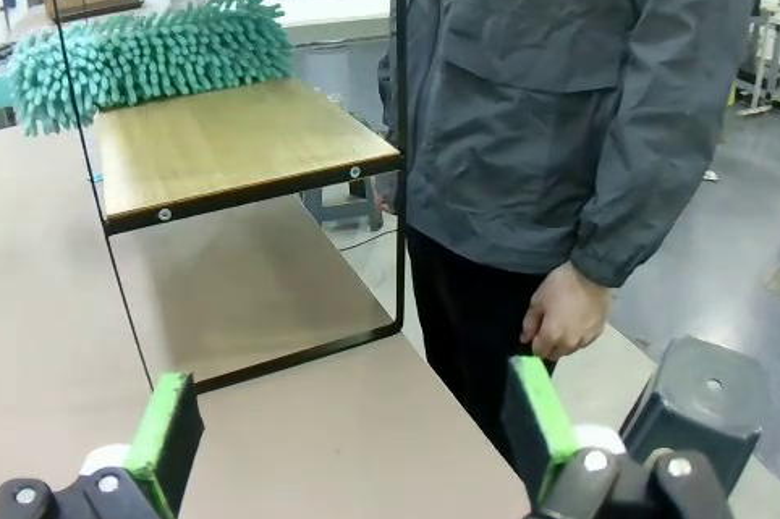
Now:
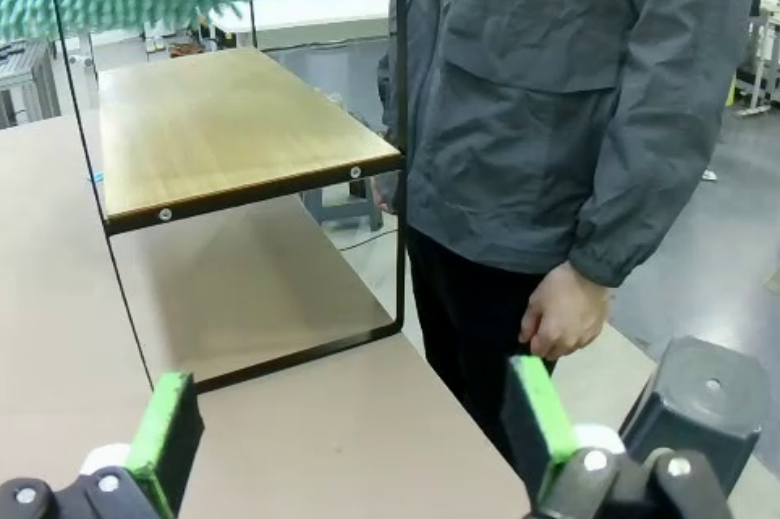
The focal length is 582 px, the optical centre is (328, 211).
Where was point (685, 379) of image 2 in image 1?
[685, 379]
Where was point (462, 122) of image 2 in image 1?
[463, 122]
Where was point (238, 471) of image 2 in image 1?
[238, 472]
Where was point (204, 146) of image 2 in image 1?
[204, 146]
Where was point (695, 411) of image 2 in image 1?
[695, 411]
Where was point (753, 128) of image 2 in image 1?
[754, 128]
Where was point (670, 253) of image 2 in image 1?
[671, 253]
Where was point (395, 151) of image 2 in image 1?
[395, 151]
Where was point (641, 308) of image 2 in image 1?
[642, 308]
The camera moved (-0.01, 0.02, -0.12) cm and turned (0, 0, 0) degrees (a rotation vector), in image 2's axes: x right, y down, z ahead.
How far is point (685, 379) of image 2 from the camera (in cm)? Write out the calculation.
Match in image 1: (685, 379)
Lens distortion: too large to triangulate
Depth ≈ 91.7 cm
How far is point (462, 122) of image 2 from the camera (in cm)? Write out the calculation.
Match in image 1: (463, 122)
Lens distortion: small
Without the rotation = (463, 122) rotated by (0, 0, 0) degrees = (463, 122)
Shift in x = 463 − 462 = 1 px, too small to triangulate
Depth ≈ 58.6 cm
